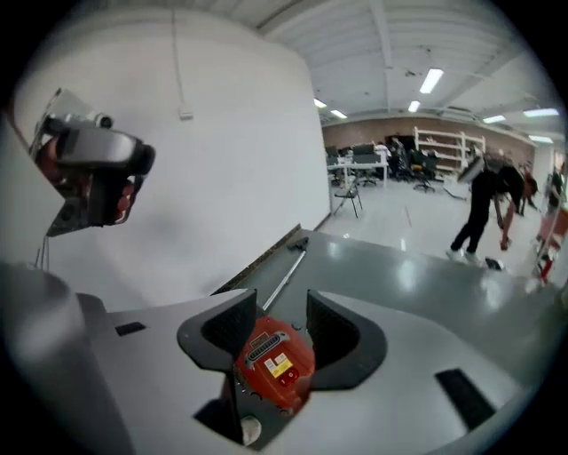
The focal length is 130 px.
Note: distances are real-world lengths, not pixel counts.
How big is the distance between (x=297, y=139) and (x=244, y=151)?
2.697ft

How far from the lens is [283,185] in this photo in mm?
1416

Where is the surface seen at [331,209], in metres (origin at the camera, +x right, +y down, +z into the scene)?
(0.952, -0.336, 2.629)

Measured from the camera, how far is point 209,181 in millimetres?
829

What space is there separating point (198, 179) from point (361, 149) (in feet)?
13.28

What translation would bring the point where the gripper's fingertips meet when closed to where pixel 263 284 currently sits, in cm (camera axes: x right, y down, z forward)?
(-17.4, 44.6, 96.9)

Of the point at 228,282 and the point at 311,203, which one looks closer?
the point at 228,282

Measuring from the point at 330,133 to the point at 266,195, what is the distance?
5.57 meters

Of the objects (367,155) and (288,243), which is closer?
(288,243)

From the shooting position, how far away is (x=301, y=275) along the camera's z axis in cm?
108.1

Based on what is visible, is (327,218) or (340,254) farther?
(327,218)

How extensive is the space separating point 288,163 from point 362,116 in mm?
5361

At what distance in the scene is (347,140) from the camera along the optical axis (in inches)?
184.41

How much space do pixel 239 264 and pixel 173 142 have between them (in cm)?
103.1

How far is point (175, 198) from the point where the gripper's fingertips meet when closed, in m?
0.90

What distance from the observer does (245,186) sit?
105.8cm

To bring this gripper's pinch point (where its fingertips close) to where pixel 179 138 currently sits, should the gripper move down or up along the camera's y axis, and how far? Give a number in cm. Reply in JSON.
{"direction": "up", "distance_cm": 59.1}

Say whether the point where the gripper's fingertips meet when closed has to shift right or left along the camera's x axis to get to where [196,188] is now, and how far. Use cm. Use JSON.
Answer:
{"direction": "left", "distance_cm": 56.7}

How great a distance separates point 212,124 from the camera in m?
0.74

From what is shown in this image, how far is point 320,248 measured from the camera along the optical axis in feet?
4.38

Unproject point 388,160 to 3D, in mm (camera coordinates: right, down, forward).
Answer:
(3949, -2492, 4068)

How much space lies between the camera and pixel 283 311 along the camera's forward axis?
82.7cm

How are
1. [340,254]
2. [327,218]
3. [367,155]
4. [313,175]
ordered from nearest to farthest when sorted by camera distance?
[340,254] < [313,175] < [327,218] < [367,155]

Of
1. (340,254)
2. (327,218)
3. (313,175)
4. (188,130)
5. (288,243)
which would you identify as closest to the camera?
(188,130)

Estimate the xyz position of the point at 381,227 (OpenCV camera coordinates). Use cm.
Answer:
(155.9, 3.4, 189.6)

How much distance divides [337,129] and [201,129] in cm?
591.5

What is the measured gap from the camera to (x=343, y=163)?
3656 millimetres
